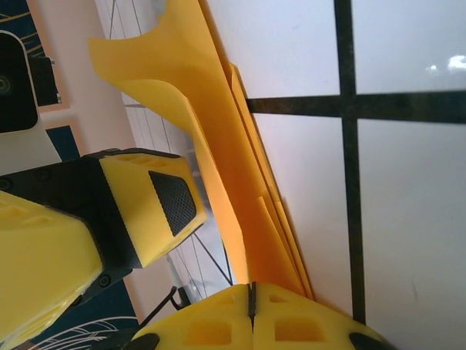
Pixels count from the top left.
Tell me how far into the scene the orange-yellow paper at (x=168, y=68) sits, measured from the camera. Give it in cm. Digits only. 11.8
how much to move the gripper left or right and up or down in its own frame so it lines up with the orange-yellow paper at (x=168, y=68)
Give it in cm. 3.3 left, then 6.1 up
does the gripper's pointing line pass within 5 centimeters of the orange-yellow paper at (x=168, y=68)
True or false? False.
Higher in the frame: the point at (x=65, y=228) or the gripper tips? The point at (x=65, y=228).
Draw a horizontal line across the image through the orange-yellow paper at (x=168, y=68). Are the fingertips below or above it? Below.
